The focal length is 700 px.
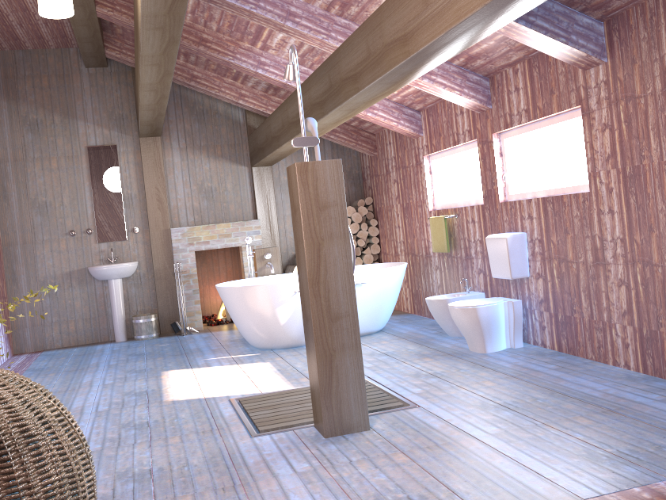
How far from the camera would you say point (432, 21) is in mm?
3441

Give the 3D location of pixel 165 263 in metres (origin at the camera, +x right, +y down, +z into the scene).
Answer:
(-2.10, 0.17, 8.77)

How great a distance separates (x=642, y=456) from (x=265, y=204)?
6617 mm

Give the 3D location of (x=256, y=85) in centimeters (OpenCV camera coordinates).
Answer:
(-90, -195, 828)

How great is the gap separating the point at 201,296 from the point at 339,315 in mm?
6646

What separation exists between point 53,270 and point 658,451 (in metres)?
7.27

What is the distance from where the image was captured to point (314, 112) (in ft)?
18.9

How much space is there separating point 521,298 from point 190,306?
4466mm

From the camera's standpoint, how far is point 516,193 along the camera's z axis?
5761 mm

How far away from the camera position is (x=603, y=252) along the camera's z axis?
465cm

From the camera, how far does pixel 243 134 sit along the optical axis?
911cm

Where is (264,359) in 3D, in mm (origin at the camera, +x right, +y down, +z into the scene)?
(-616, 975, 6297)

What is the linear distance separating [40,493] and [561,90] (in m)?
4.10

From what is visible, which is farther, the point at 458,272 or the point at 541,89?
the point at 458,272

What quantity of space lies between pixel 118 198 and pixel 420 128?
3875 millimetres

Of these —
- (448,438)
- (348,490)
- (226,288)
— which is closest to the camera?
(348,490)

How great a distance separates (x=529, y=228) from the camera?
217 inches

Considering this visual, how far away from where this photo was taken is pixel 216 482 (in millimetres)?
3281

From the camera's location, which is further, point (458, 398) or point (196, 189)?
point (196, 189)

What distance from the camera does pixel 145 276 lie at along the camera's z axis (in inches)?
346

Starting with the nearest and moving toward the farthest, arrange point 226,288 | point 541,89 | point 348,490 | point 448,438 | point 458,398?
point 348,490, point 448,438, point 458,398, point 541,89, point 226,288

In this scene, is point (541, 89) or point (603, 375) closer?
point (603, 375)

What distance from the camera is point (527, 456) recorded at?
10.5ft
